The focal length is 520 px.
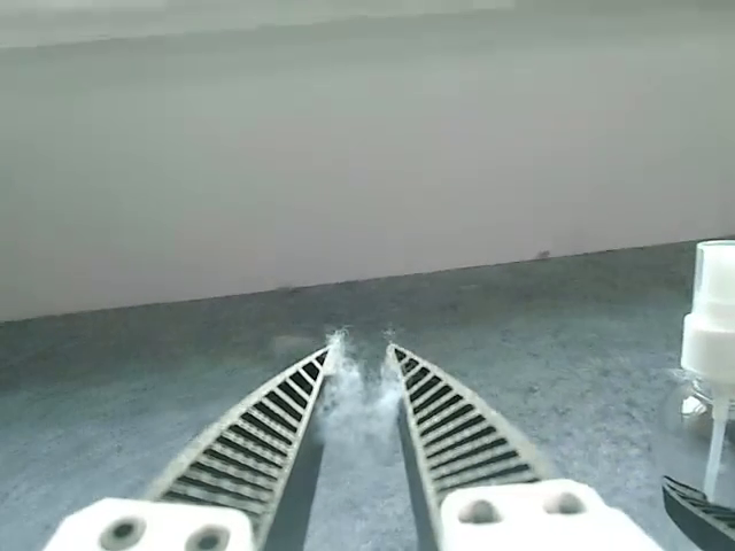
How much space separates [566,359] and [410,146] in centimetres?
22.3

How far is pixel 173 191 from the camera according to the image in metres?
0.46

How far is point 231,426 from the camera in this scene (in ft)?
0.32

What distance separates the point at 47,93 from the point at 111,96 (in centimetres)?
4.9

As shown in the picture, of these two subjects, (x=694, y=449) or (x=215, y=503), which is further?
(x=694, y=449)

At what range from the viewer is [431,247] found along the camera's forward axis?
517 millimetres

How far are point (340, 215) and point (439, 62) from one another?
6.21 inches

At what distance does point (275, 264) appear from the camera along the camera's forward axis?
0.51 m

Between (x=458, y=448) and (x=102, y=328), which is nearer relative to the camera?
(x=458, y=448)

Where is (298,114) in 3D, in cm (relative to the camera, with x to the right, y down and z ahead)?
(-5.8, -13.6, 44.0)

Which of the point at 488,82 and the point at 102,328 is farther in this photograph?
the point at 102,328

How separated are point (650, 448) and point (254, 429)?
0.31 meters

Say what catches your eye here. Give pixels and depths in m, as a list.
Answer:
- held bottle (711, 344): 0.180 m

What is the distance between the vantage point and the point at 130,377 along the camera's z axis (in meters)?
0.42

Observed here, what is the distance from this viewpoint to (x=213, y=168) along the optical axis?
455mm

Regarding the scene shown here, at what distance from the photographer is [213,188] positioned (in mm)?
464

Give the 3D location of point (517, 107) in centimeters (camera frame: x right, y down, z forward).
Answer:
(13.2, -14.8, 45.8)

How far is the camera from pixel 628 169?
19.72 inches
